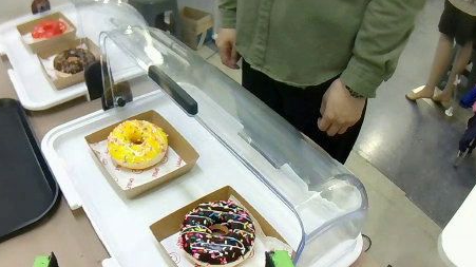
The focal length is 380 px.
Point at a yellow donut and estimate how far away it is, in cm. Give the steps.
Position in the image: (137, 142)
Endpoints: (108, 144), (167, 144)
Size in pixels = 167 - 108 = 59 px
Real size: about 9.1 cm
Depth = focal length * real size / size in pixels = 380 * 9.1 / 59 = 58.6 cm
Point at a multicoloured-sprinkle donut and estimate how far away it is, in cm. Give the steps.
Position in the image: (217, 235)
Endpoints: (181, 233), (254, 233)
Size in pixels = 254 - 181 = 73 px
Real size: about 9.1 cm
Depth = focal length * real size / size in pixels = 380 * 9.1 / 73 = 47.4 cm
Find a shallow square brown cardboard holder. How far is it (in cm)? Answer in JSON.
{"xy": [179, 144], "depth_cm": 59.5}
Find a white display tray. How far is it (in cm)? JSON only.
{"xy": [36, 93], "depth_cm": 73.6}
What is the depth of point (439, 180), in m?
1.574
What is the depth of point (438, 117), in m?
1.906
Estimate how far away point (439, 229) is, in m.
1.382
